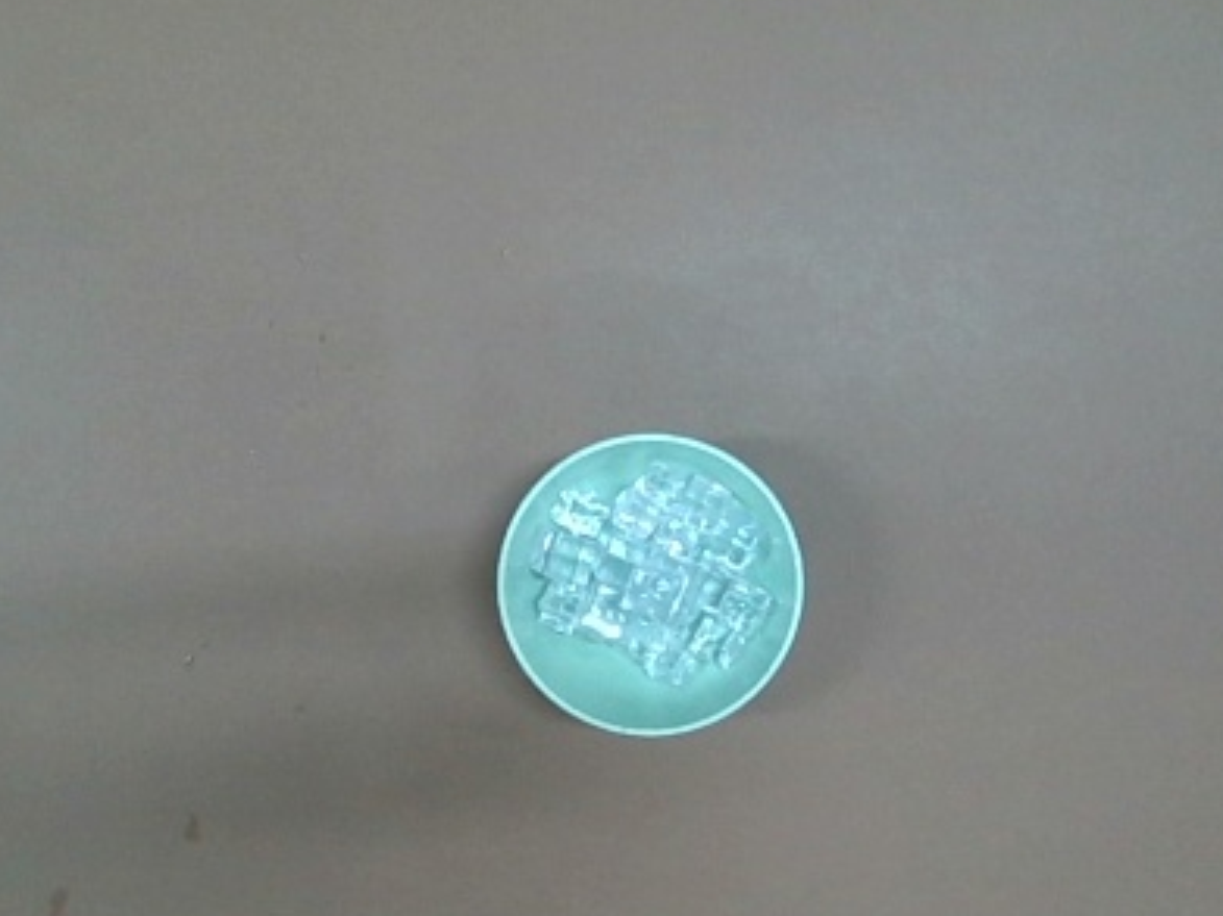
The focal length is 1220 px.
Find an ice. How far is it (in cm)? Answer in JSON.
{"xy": [645, 567], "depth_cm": 55.8}
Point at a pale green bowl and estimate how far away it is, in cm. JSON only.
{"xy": [595, 683], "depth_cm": 56.1}
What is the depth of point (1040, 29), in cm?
55.6
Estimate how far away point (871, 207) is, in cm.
56.6
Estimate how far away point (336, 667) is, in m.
0.589
